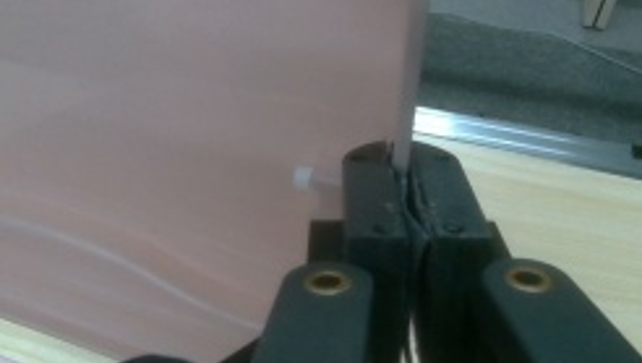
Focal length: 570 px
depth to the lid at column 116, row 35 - 173 millimetres.
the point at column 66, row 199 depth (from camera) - 206 millimetres.
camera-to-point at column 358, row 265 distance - 78 millimetres.
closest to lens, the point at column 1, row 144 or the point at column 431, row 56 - The point at column 1, row 144.
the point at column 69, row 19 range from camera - 175 millimetres.
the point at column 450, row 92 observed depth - 1341 millimetres.
